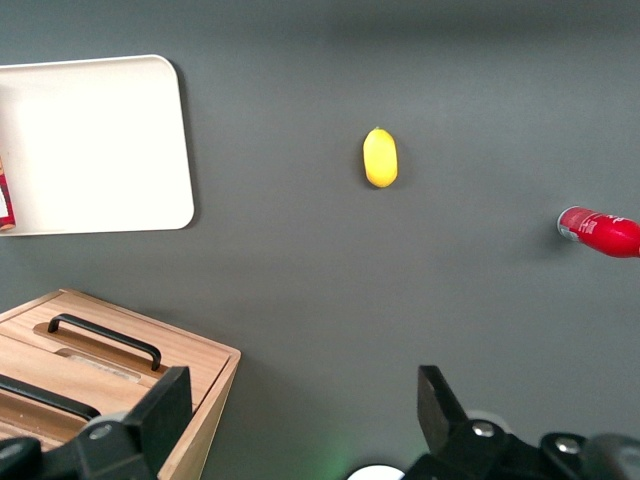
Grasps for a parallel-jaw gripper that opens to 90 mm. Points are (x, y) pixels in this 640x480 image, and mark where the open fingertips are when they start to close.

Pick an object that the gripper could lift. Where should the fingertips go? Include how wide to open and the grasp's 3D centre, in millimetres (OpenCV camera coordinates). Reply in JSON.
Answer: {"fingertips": [[357, 159], [401, 156]], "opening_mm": 65, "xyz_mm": [82, -122, 570]}

